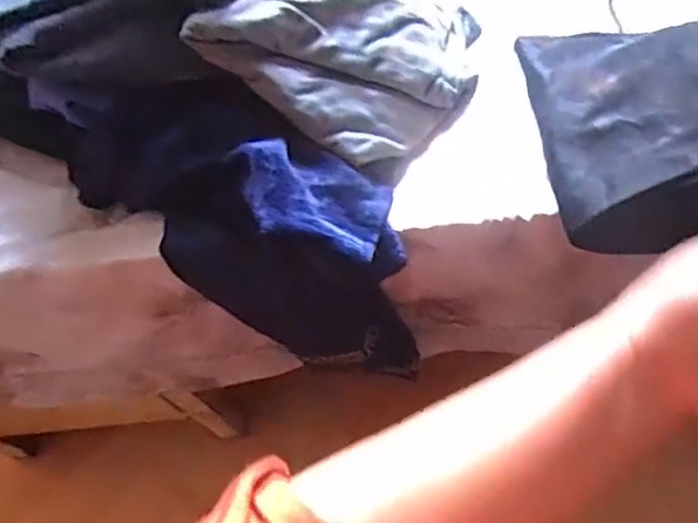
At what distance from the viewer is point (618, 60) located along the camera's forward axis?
1.886 ft

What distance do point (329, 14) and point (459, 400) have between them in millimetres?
412

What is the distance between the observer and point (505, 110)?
0.65 metres

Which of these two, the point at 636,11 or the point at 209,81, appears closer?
the point at 209,81

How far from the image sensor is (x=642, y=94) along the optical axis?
1.804 ft

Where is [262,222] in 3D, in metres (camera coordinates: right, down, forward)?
(-0.062, -0.031, 0.545)

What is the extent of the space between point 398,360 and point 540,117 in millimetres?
276

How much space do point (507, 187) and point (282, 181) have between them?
0.20 meters

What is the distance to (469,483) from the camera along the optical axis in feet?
1.00

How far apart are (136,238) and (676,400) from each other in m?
0.51

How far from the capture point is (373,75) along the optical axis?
62.7 cm

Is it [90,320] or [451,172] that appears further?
[90,320]

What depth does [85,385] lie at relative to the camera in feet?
2.76

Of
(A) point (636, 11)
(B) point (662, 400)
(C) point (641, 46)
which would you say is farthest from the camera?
(A) point (636, 11)

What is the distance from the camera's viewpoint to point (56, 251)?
25.70 inches

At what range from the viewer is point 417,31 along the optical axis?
0.66m

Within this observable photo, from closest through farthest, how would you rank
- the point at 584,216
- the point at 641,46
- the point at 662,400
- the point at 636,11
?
the point at 662,400 → the point at 584,216 → the point at 641,46 → the point at 636,11

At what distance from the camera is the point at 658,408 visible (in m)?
0.30

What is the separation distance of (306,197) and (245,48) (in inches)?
5.49

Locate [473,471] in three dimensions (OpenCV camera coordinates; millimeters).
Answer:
(59, 98, 304)

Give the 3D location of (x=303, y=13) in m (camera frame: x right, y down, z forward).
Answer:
(-0.035, -0.220, 0.616)

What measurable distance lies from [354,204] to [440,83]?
0.527 feet
